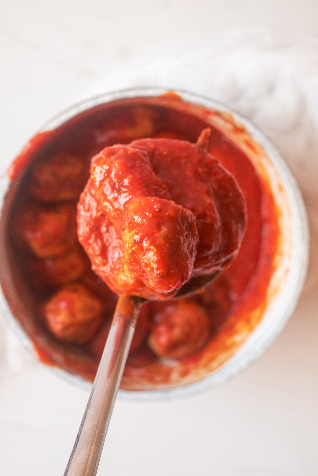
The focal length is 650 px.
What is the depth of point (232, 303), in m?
0.510
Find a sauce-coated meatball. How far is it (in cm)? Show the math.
Location: (45, 228)
Edge pixels: (13, 224), (75, 232)
Size in pixels = √((75 − 13)² + (232 − 224)²) = 63 px
Physical size ≈ 4.6 cm
Depth = focal length × physical size / size in pixels = 650 × 4.6 / 63 = 47.5 cm
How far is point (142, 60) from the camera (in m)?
0.505
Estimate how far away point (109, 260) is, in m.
0.373
